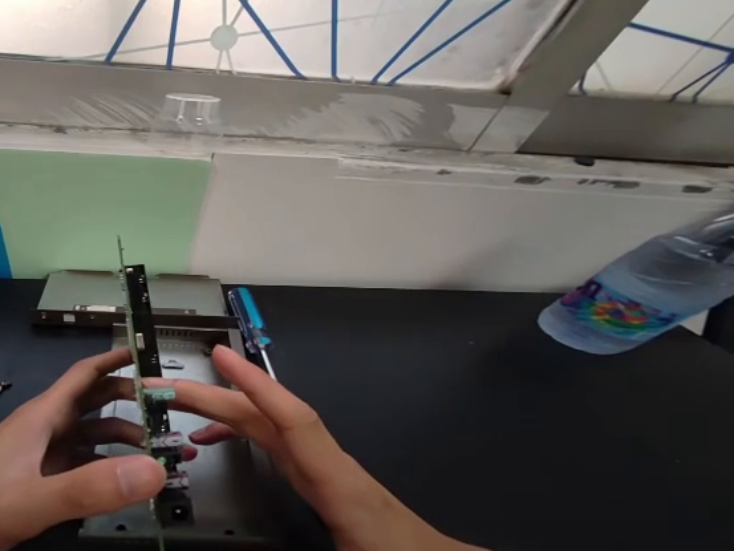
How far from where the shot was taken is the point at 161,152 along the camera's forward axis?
0.999ft

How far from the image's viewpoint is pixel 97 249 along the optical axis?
13.82 inches

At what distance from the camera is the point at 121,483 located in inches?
4.72

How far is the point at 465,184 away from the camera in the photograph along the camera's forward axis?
1.550 feet

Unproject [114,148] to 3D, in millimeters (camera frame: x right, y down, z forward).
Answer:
(-180, -136, 285)

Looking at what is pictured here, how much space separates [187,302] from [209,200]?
12.9 cm

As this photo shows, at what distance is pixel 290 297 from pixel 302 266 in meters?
0.079

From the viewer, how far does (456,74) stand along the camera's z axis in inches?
18.01

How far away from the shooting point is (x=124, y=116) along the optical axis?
321 mm

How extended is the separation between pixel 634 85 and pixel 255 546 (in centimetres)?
66.7

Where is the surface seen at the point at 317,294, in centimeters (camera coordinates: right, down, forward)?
(-5.3, 3.0, 54.3)

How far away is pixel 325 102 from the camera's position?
0.406 m

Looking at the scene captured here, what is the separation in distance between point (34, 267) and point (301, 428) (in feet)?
1.097

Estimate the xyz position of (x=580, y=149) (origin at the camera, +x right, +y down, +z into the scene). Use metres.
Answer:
(0.207, -0.185, 0.630)

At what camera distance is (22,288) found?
0.333 metres

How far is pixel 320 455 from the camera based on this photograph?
0.173 metres

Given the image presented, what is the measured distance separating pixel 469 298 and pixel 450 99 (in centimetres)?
29.6
